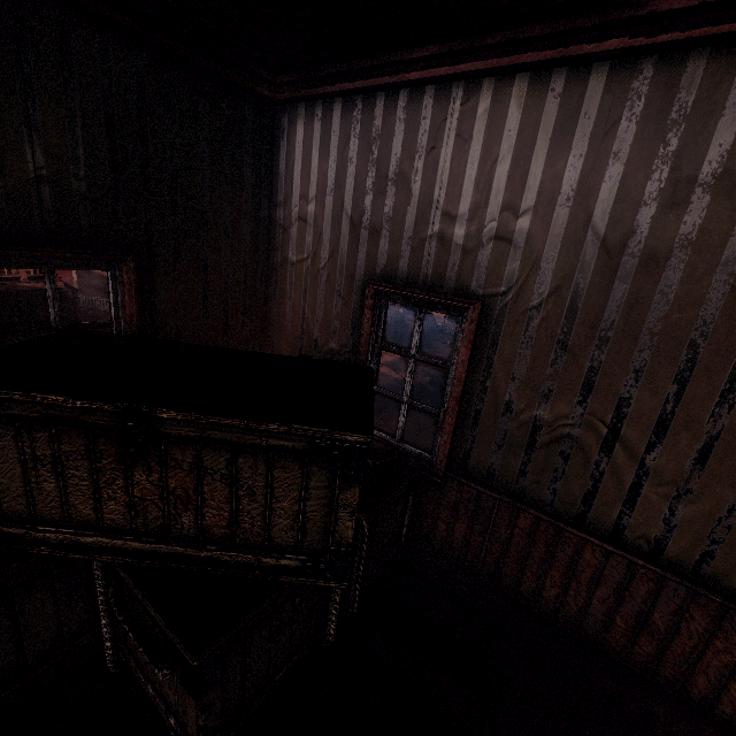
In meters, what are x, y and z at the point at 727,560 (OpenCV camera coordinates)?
(2.15, 1.15, 2.20)

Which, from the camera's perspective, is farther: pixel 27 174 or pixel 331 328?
pixel 331 328

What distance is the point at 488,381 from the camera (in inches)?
112

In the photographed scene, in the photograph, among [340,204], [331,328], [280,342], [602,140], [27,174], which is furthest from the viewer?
[280,342]

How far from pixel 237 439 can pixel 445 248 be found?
211cm

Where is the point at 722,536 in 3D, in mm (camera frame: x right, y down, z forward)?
(2116, 1005, 2195)

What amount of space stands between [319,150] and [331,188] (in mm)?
371

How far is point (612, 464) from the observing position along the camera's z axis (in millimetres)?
2465

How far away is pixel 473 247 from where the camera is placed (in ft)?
8.98

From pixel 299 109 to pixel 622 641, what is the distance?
5041mm

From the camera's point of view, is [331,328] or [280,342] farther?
[280,342]

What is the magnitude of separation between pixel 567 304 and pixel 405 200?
1485 millimetres

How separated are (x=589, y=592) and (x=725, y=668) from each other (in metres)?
0.75

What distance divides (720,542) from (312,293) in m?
3.59

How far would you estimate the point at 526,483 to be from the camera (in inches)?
111

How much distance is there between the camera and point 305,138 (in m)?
3.46

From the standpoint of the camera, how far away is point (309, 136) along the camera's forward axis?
3.42m

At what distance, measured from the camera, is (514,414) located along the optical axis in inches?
110

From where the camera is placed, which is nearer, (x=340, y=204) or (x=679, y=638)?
(x=679, y=638)

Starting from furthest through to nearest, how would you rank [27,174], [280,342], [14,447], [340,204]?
[280,342]
[340,204]
[27,174]
[14,447]

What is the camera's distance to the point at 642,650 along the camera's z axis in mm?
2529

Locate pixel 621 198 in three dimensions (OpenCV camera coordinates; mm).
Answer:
(1505, -1007, 2184)

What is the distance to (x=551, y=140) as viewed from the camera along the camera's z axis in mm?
2336
